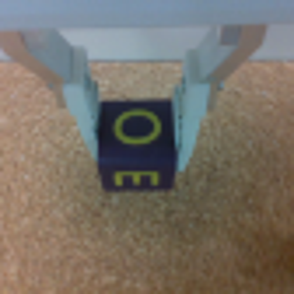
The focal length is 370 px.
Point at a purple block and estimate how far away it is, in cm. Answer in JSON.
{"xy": [138, 148], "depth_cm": 17.4}
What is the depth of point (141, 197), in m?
0.28
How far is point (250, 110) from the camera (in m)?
0.32
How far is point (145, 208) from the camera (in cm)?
27.1
